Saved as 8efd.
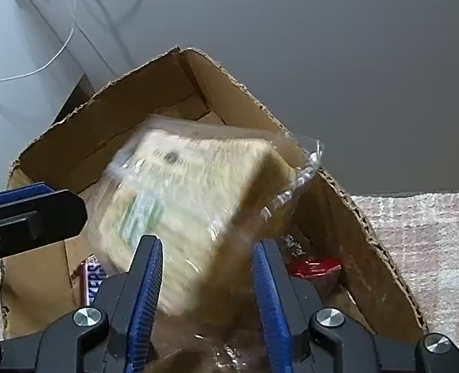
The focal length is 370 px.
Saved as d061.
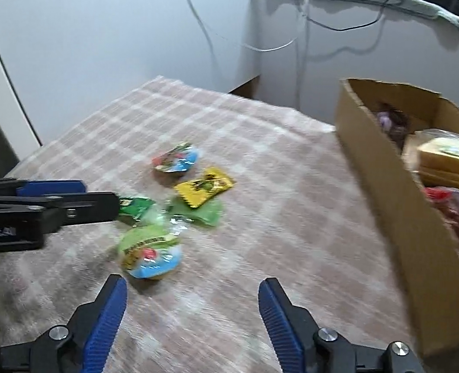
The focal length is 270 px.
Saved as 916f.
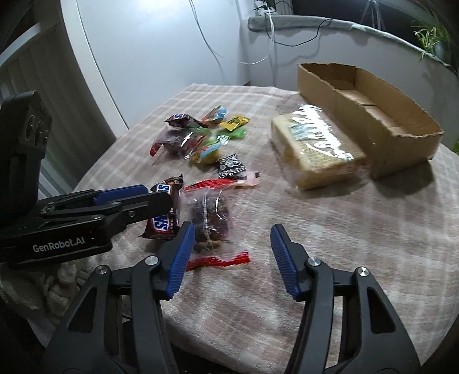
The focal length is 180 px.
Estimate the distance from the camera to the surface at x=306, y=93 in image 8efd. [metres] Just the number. 0.653
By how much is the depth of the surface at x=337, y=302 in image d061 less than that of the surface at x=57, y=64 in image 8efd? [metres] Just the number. 0.515
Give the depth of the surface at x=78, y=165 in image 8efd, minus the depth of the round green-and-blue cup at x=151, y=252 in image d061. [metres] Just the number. 0.119
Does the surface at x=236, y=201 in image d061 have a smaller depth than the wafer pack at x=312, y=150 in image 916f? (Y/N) N.
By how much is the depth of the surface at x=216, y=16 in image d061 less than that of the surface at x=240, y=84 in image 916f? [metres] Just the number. 0.198
